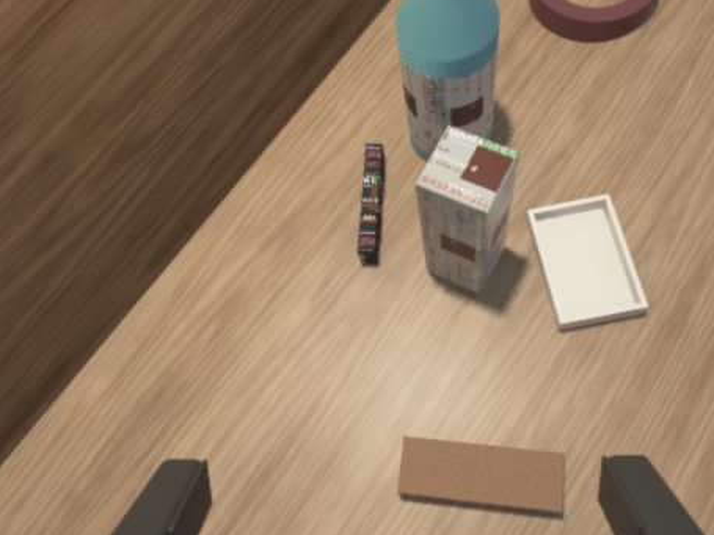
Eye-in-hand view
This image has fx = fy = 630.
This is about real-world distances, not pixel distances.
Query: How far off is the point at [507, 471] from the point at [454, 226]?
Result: 0.156 m.
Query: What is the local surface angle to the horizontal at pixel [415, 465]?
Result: 0 deg.
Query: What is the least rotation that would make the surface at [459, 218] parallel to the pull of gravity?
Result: 0 deg.
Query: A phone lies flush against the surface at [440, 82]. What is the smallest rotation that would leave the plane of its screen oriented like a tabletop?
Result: 90 deg.
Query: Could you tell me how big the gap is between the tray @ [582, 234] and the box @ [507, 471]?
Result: 0.084 m.
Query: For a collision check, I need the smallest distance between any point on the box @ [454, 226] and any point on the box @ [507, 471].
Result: 0.106 m.
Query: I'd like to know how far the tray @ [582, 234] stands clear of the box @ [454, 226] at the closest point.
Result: 0.020 m.
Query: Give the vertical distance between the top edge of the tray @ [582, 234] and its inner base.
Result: 0.012 m.
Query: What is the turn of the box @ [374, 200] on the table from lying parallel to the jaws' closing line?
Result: 87 deg.
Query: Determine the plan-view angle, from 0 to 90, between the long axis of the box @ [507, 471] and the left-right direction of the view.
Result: 8 deg.
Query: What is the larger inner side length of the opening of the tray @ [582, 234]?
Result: 0.081 m.
